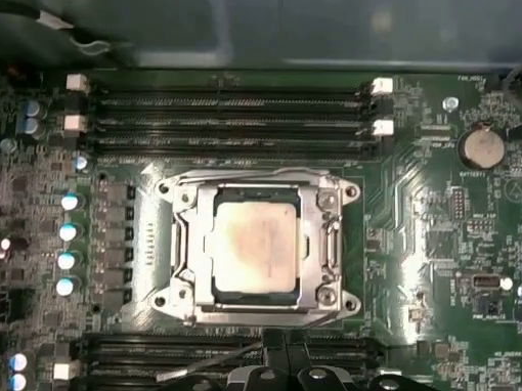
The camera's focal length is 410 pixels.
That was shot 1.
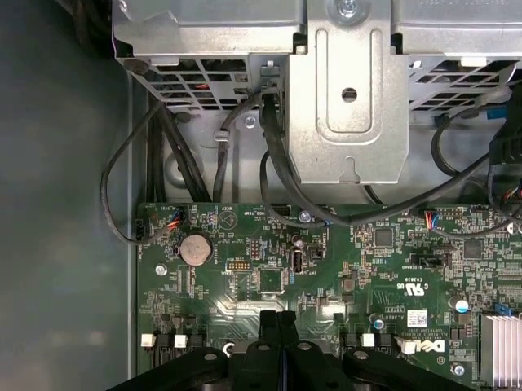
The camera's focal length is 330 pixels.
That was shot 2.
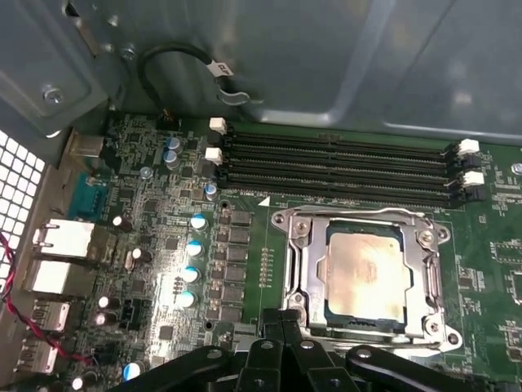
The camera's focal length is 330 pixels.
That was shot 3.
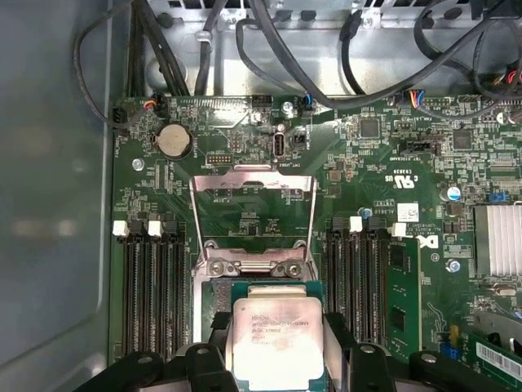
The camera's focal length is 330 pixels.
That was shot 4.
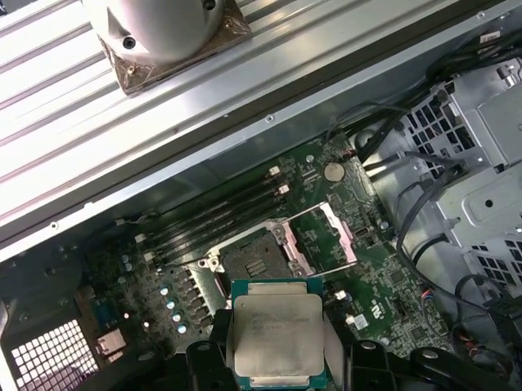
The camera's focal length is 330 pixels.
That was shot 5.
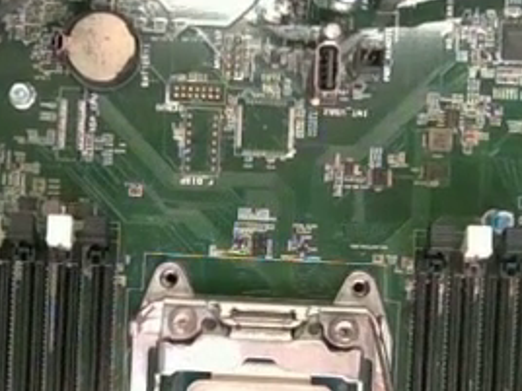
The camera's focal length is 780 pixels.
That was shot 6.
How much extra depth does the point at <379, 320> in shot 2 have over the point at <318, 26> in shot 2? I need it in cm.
7.3 centimeters
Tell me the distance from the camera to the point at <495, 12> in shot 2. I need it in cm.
13.0 centimeters
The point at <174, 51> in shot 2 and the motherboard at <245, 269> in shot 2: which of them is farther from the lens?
the motherboard at <245, 269> in shot 2
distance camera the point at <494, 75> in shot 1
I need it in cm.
20.9 centimeters
